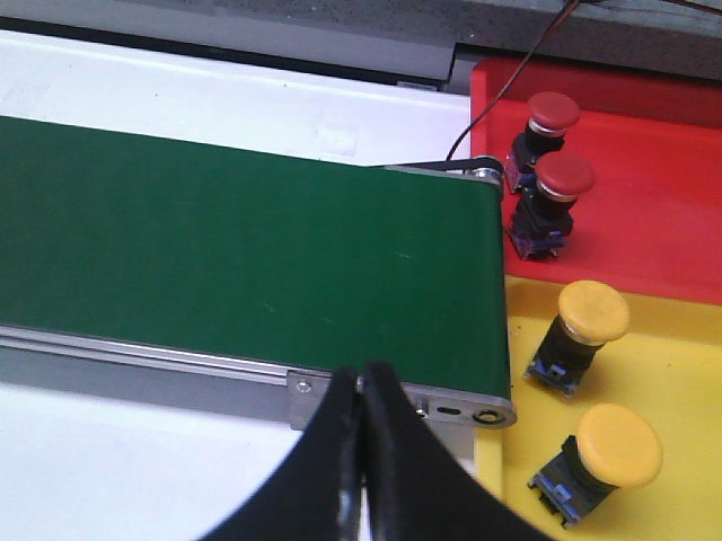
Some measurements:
What's the range from the camera to point column 84, row 427 (cm)? -> about 31.7 cm
Next, the distance between point column 343, row 500 and point column 469, row 153. Give it in cm. -> about 40.4 cm
does point column 469, row 153 sit closer to the lens than point column 343, row 500 does
True or false? -> false
Who's farther from the camera here, point column 388, row 264 or point column 258, row 51? -> point column 258, row 51
How far does the camera sit from point column 25, row 96 (cm)? -> about 49.5 cm
Judge whether point column 205, row 121 lies more than 70 cm away from the camera. True or false? -> false
